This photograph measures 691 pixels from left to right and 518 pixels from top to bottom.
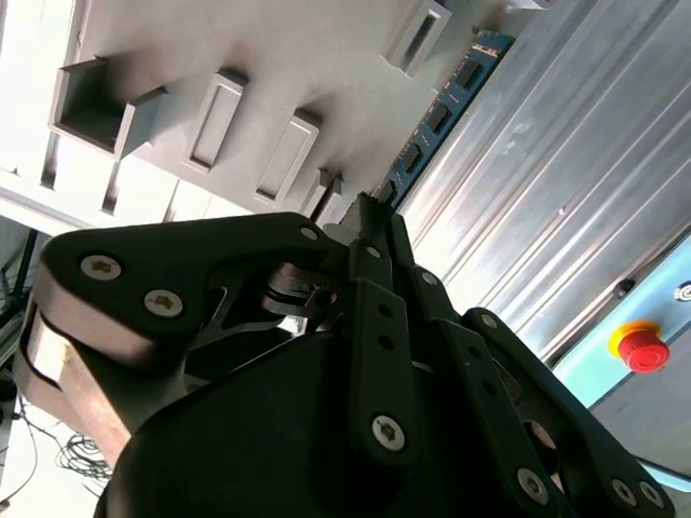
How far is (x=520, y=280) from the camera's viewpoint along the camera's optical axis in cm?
32.4

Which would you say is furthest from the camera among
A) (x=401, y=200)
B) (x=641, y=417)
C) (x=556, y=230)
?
(x=641, y=417)

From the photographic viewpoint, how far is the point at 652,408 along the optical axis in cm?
35.7

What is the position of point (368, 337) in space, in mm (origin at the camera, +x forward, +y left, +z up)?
(84, -5, -16)

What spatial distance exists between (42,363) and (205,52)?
205mm

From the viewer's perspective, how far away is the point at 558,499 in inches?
2.68

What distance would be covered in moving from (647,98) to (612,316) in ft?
0.492

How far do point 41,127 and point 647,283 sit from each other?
16.21 inches

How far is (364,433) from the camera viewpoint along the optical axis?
0.064 meters

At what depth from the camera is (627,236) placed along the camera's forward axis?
30.4cm

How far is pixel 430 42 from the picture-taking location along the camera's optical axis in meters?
0.214

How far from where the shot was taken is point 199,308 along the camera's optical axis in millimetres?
78

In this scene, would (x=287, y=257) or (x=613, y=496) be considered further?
(x=287, y=257)

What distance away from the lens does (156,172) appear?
27.8 cm

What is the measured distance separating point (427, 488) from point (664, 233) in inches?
12.74

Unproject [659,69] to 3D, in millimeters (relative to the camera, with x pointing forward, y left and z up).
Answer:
(247, -184, 109)

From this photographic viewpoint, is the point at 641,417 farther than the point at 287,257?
Yes

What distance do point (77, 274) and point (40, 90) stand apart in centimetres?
24.5

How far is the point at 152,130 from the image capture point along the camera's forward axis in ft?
0.846

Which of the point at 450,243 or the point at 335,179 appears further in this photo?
the point at 450,243

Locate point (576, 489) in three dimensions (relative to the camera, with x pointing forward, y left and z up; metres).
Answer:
(0.087, -0.048, -0.048)

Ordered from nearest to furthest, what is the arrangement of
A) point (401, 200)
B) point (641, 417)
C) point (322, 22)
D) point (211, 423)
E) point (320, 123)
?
point (211, 423) < point (401, 200) < point (322, 22) < point (320, 123) < point (641, 417)

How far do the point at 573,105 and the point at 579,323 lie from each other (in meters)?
0.177
